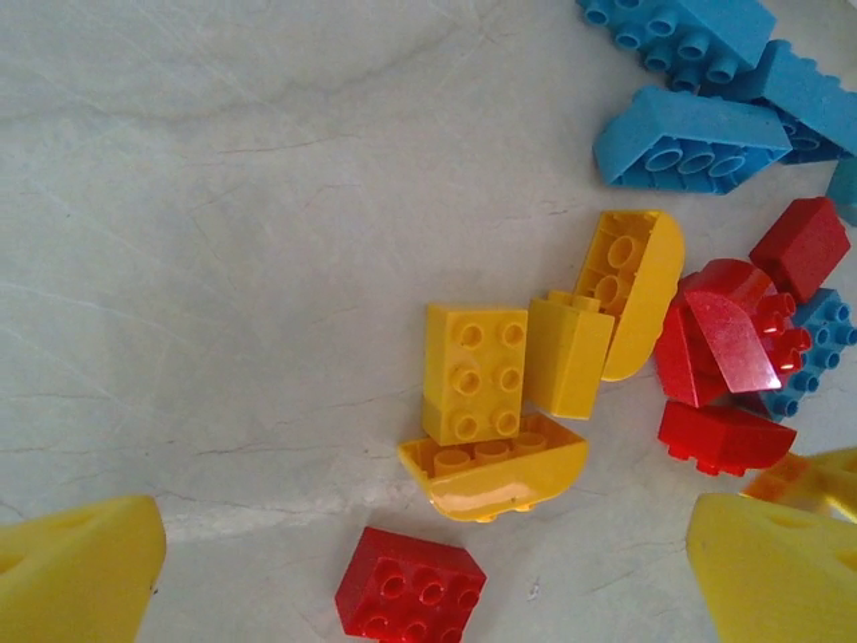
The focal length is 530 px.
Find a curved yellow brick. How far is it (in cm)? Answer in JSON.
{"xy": [635, 260], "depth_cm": 18.9}
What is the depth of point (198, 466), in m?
0.17
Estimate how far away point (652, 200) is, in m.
0.22
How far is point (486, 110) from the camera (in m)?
0.19
